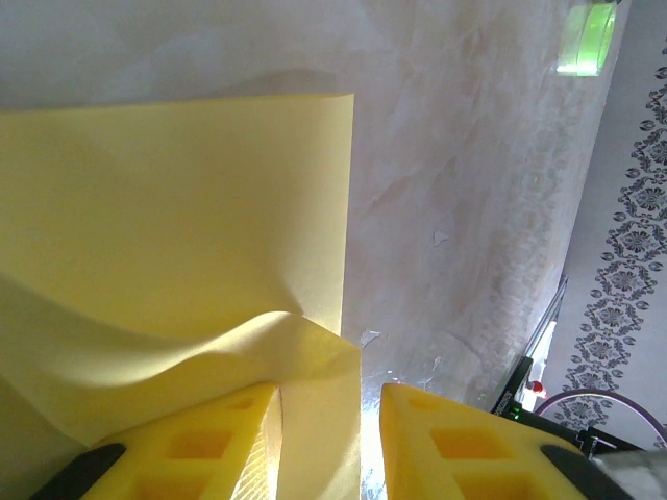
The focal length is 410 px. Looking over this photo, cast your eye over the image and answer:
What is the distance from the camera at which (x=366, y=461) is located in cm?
16.0

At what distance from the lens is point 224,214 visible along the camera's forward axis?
0.239 ft

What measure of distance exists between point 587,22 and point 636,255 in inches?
15.85

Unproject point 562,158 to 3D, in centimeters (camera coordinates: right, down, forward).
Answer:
(19.4, -7.8, 33.5)

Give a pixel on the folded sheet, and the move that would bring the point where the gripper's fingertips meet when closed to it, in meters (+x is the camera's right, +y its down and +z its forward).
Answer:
(177,208), offset (-0.025, -0.041, -0.028)

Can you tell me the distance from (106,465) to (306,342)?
0.05m

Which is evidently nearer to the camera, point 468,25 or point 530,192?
point 468,25

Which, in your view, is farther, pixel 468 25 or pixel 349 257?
pixel 468 25

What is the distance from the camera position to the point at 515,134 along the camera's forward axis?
0.682 feet

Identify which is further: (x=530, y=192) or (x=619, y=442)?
(x=619, y=442)

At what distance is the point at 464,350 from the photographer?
0.24 m

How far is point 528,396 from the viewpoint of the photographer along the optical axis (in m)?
0.55

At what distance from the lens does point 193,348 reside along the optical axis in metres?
0.07

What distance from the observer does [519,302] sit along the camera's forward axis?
34.4cm

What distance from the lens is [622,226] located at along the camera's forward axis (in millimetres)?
550

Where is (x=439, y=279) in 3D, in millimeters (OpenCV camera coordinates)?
(47, 11, 173)

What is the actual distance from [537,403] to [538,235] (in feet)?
1.49

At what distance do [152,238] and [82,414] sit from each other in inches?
1.14
